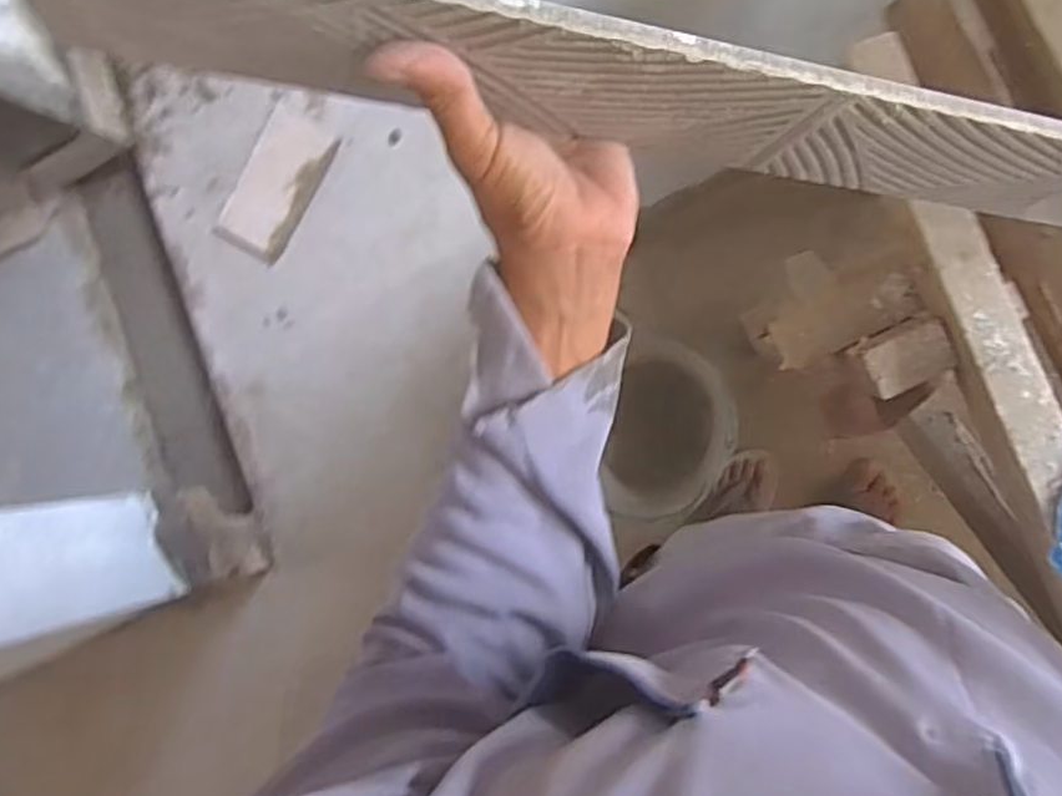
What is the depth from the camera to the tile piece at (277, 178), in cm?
153.8
